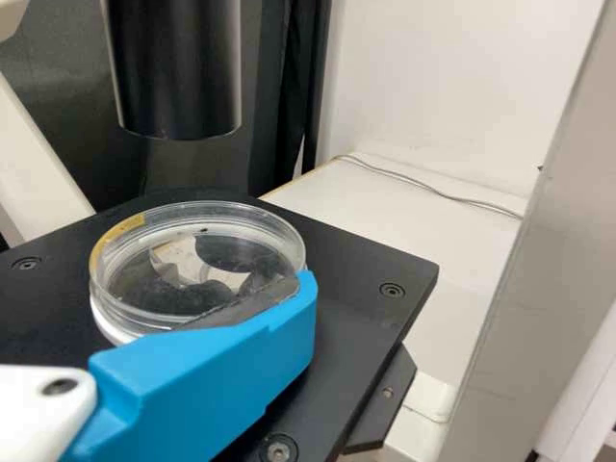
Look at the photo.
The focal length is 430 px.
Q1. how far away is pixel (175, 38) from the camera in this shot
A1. Depth: 13.5 cm.

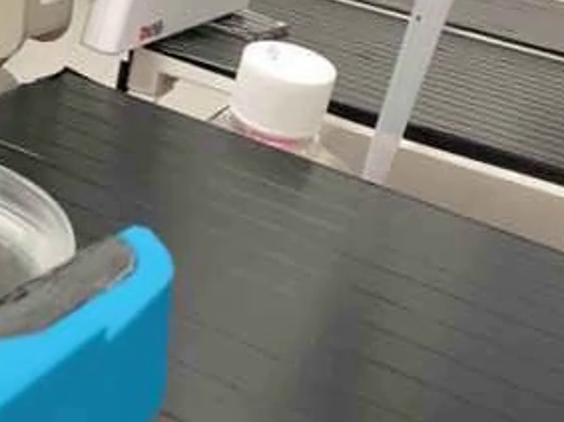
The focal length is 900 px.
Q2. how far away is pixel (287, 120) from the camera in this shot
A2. Depth: 33.7 cm.

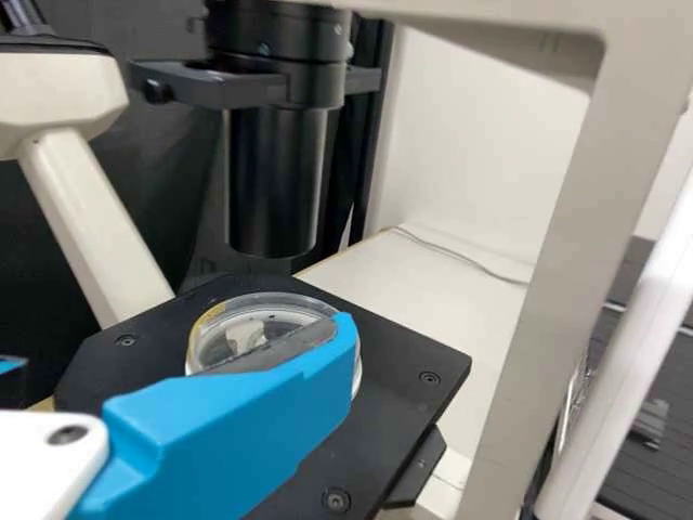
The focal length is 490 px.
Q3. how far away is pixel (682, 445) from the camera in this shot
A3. Depth: 29.8 cm.

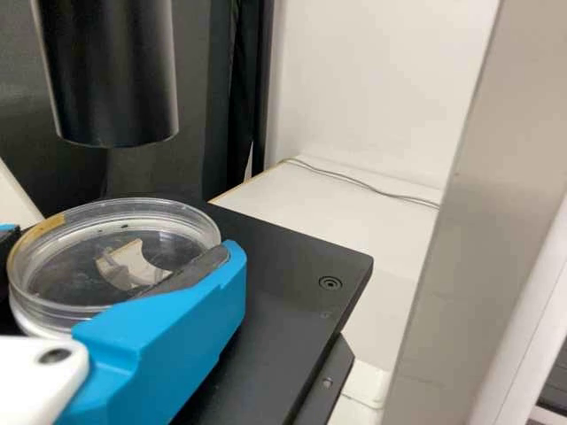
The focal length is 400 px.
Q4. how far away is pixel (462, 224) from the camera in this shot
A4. Depth: 9.0 cm.

